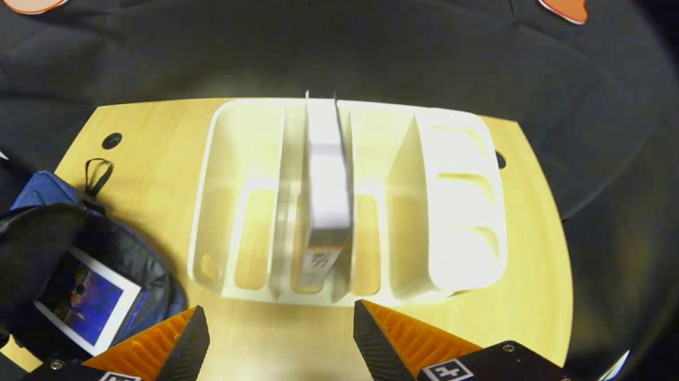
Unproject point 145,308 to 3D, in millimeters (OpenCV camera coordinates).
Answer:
(-254, 192, 298)

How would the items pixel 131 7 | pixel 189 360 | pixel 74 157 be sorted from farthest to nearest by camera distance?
pixel 74 157 → pixel 131 7 → pixel 189 360

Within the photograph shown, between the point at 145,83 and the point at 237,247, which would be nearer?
the point at 237,247

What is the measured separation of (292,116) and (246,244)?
220 millimetres

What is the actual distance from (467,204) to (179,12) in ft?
1.648

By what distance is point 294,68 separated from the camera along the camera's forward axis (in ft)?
1.555

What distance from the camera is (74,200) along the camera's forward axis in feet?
0.943

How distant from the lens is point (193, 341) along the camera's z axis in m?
0.103

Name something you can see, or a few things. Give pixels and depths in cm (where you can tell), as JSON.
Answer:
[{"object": "blue-covered book", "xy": [90, 298], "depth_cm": 27.2}, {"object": "schoolbag", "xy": [18, 263]}, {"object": "white bookshelf", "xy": [454, 209], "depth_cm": 30.1}]

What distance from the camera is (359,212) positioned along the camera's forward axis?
0.446 meters

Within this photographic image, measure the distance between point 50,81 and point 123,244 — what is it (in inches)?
20.31

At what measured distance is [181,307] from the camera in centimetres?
32.4

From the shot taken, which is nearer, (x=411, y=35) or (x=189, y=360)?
(x=189, y=360)

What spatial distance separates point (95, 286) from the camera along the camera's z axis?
0.284m

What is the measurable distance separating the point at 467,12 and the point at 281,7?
0.279 m

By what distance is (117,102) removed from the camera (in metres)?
0.534

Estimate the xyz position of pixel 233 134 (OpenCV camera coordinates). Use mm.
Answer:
(-138, -84, 353)

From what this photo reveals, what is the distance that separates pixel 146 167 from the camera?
467 millimetres
